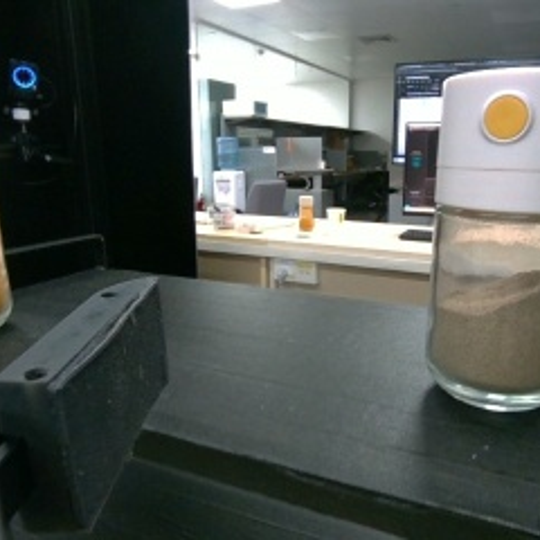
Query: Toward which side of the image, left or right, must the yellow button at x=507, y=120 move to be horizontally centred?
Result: Left.
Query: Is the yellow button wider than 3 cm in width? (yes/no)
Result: No.
